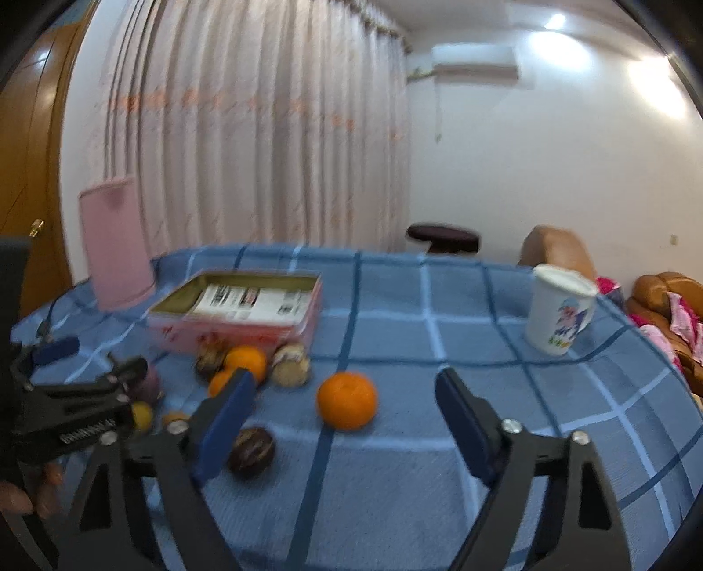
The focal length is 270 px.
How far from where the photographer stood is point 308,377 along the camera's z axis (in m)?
0.25

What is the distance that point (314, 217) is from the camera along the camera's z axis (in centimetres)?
156.3

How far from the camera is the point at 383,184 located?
83.43 inches

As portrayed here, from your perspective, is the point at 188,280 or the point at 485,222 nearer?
the point at 188,280

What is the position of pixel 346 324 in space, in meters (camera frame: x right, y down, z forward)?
(0.004, 0.031, 0.344)

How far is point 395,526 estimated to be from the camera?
0.12 metres

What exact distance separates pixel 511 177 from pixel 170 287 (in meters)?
2.53

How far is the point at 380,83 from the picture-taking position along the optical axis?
167.1 centimetres

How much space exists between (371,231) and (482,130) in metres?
1.44

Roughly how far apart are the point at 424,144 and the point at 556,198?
134.2 cm

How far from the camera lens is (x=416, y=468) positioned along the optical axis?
15.7 centimetres

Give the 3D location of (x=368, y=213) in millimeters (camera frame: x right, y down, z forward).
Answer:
(200, -704, 2098)

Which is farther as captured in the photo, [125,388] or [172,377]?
[172,377]

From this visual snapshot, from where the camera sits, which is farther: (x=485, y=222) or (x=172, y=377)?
(x=485, y=222)

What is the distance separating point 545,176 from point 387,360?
246.2cm

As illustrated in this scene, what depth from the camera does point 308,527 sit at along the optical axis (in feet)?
0.39

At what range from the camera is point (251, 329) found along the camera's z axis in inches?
9.85

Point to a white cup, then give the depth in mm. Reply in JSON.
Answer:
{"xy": [559, 312], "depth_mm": 248}
